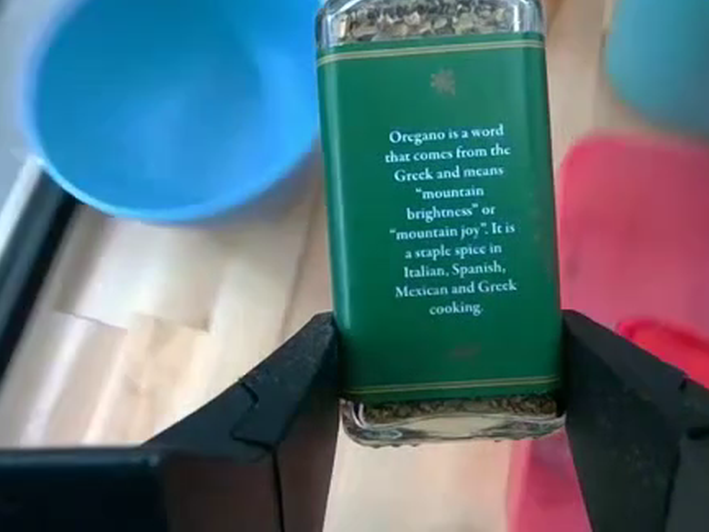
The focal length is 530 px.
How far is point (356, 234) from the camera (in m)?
0.093
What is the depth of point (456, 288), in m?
0.092
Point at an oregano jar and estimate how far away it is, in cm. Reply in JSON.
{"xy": [436, 189], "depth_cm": 9.3}
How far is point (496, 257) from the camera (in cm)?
9.2
